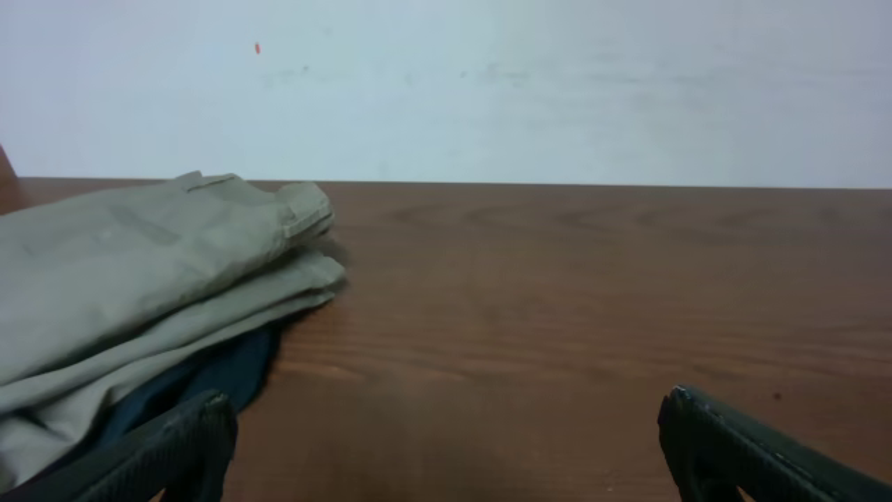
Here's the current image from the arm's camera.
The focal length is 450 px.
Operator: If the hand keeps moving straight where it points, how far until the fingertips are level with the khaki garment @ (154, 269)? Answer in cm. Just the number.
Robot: 16.8
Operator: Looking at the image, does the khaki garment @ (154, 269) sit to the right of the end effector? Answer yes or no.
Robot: No.
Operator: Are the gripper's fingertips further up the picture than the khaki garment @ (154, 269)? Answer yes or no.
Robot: No.
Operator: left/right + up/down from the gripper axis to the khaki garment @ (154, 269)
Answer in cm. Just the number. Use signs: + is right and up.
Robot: -17.8, -5.7
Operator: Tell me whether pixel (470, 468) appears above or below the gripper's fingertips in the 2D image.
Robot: Below.
